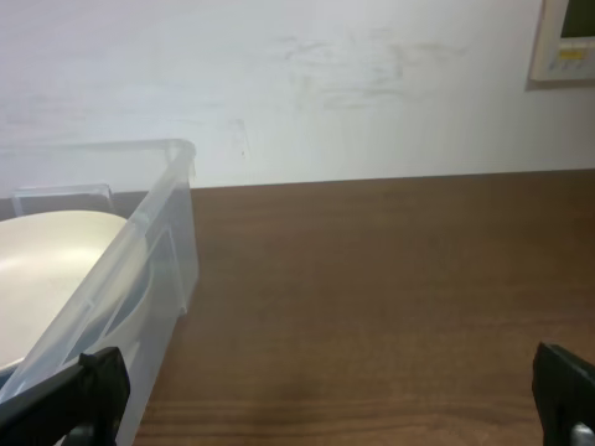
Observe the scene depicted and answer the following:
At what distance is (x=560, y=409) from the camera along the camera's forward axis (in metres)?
0.07

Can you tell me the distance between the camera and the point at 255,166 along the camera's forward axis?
61.8 centimetres

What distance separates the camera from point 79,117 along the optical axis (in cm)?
58.1

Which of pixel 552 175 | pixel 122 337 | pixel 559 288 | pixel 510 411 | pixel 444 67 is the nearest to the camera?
pixel 122 337

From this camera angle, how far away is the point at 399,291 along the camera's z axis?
382 millimetres

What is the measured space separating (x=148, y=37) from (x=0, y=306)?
36.6 centimetres

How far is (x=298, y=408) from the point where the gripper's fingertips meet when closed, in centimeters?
20.7

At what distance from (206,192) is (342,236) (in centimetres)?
24.6

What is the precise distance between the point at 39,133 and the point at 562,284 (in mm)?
688

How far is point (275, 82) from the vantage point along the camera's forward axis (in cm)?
55.9

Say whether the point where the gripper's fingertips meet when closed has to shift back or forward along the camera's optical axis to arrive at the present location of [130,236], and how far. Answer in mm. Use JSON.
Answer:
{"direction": "forward", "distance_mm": 149}

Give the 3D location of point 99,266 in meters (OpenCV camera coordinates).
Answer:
(-0.105, 0.023, 0.219)

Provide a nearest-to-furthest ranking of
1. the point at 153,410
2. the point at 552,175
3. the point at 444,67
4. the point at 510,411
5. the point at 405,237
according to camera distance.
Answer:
1. the point at 510,411
2. the point at 153,410
3. the point at 405,237
4. the point at 444,67
5. the point at 552,175

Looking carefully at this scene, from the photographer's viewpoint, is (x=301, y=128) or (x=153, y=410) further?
(x=301, y=128)

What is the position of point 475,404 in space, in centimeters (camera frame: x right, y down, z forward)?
(12.3, 12.5, 26.9)

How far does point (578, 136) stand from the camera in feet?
1.90

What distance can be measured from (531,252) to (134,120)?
543 millimetres

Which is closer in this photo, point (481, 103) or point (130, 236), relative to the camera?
point (130, 236)

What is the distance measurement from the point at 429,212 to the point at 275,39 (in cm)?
30.6

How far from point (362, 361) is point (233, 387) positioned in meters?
0.10

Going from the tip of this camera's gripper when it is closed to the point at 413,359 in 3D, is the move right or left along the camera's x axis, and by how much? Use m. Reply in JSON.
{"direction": "right", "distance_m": 0.085}

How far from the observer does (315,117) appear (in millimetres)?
580

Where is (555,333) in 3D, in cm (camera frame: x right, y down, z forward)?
(21.4, 9.2, 31.9)

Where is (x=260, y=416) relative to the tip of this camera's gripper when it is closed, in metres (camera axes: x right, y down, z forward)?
(-0.030, 0.098, 0.181)

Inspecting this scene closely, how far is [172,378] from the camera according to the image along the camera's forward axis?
0.31 meters

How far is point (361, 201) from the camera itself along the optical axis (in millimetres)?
555

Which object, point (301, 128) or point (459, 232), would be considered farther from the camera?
point (301, 128)
